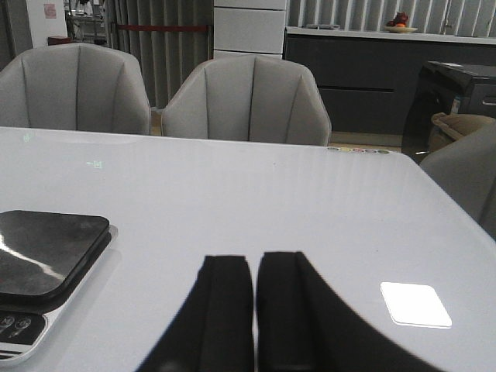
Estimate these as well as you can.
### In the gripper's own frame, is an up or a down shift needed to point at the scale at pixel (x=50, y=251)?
Down

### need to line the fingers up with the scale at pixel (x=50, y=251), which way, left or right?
Left

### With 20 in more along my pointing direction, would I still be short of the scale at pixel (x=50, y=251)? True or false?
False

